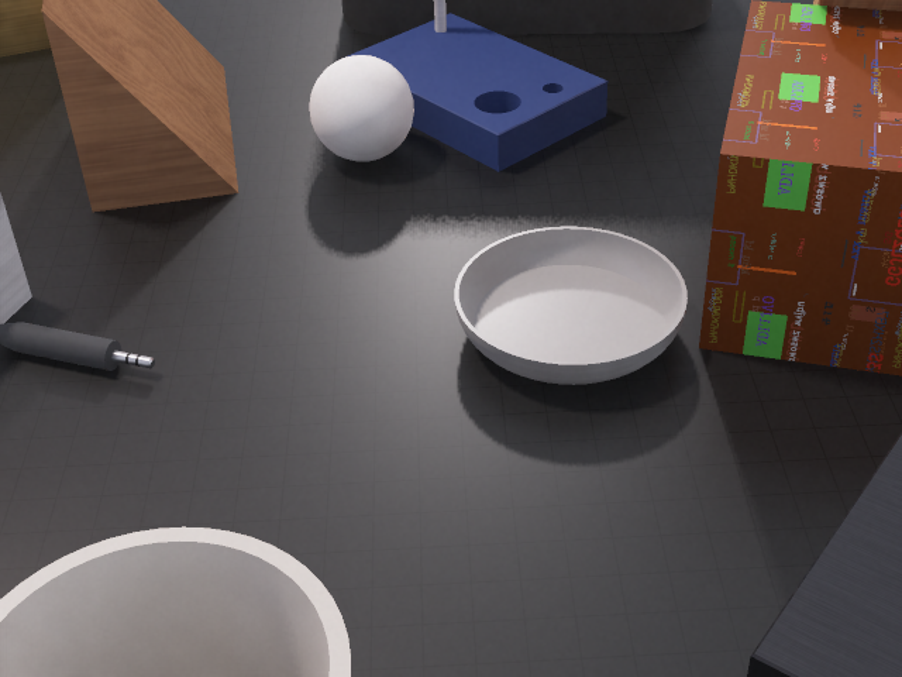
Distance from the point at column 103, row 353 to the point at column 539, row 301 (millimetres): 138 mm
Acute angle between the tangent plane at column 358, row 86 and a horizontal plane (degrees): 38 degrees
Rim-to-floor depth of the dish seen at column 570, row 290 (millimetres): 11 mm
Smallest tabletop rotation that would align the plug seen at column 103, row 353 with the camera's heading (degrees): 70 degrees
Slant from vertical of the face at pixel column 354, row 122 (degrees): 14 degrees
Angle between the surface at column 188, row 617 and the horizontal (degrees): 85 degrees
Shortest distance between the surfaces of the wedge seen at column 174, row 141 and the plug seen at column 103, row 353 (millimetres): 76 mm
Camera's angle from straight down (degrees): 52 degrees
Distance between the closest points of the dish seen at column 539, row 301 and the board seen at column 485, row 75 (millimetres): 64 mm
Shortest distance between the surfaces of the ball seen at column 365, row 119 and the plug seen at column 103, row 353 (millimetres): 122 mm
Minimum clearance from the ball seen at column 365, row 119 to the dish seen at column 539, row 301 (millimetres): 78 mm
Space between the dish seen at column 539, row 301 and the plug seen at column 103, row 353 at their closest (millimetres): 95 mm
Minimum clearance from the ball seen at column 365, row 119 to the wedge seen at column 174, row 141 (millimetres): 35 mm
